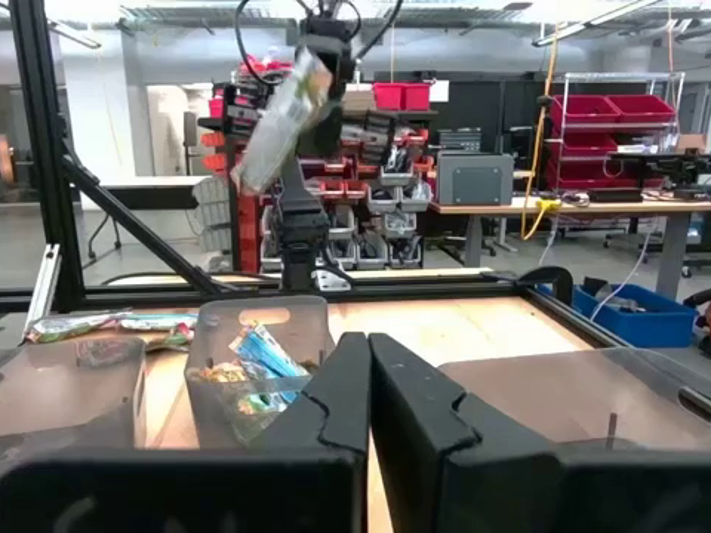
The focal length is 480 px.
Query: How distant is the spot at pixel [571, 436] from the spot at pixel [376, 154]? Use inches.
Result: 12.9 inches
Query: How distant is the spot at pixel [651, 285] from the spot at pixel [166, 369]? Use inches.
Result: 135.1 inches
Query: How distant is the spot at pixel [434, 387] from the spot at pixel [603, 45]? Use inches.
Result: 228.9 inches
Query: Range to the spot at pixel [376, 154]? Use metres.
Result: 0.526 metres
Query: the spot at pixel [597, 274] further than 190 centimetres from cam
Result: yes
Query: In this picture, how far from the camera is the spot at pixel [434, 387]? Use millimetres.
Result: 76 millimetres
